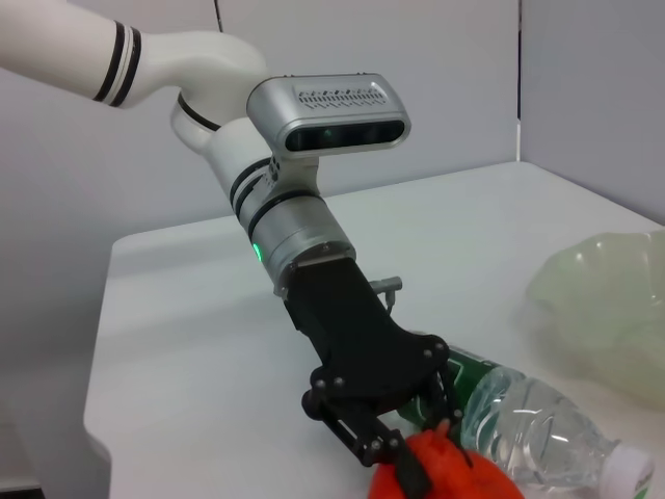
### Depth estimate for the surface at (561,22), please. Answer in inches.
31.0in, roughly.

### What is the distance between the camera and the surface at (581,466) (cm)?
34.8cm or so.

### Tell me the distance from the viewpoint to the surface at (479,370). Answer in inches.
Depth: 15.5in.

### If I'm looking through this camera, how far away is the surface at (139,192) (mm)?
That's 824mm.

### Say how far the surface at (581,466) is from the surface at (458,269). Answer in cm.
approx 31.6cm

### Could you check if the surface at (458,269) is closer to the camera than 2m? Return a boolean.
True

